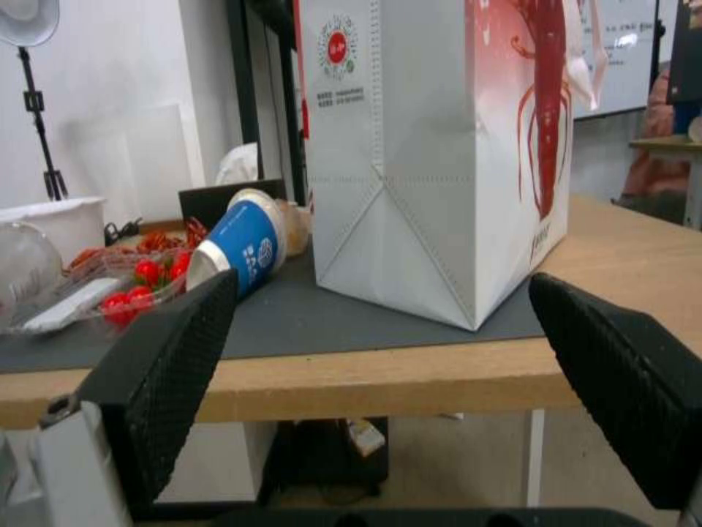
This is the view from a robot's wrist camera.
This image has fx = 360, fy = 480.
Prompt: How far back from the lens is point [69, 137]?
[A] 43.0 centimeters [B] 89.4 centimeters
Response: B

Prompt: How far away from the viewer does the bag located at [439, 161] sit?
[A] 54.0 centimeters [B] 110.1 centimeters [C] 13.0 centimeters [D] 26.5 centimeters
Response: D

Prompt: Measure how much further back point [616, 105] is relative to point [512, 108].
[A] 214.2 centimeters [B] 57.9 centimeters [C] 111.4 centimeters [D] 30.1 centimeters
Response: A

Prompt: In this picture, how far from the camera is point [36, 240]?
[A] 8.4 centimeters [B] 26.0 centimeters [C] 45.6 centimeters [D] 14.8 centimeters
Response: C

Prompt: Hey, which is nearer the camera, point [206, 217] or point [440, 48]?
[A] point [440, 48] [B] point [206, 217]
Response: A

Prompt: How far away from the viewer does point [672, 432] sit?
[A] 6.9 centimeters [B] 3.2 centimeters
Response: A

